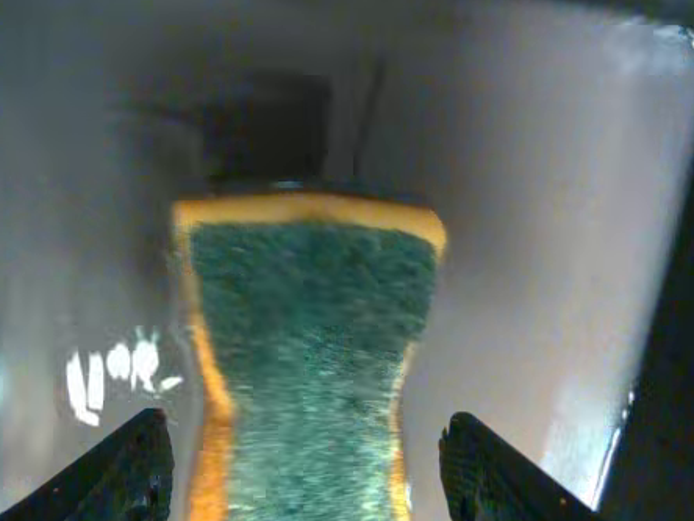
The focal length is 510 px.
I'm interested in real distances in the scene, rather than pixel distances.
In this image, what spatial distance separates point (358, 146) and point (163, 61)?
0.152 ft

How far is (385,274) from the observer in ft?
0.320

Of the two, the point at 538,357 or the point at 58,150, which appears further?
the point at 538,357

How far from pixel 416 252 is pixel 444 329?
0.041m

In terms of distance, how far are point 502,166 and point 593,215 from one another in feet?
0.091

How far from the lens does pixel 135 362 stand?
120 millimetres

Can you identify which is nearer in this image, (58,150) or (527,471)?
(527,471)

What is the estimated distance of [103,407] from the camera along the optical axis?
0.399 ft

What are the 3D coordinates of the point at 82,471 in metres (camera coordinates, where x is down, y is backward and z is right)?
(0.028, -0.065, -0.036)

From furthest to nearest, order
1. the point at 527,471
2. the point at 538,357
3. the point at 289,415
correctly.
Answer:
the point at 538,357 > the point at 289,415 > the point at 527,471

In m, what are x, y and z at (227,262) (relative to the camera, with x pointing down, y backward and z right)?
(0.000, -0.092, -0.022)

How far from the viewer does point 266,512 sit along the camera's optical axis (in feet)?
0.326

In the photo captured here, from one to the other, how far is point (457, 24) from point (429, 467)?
0.371 feet

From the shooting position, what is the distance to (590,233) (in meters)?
0.133

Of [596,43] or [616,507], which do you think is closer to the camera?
[596,43]

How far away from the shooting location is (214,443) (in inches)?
3.86

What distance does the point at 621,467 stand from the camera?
0.484 feet

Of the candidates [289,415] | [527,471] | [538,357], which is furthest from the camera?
[538,357]

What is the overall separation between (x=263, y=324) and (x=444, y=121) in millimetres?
63

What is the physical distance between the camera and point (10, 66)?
10.0cm

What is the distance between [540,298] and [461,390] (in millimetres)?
32

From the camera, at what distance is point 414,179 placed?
12.1 cm

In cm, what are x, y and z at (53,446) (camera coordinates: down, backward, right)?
(4.7, -12.2, -7.4)
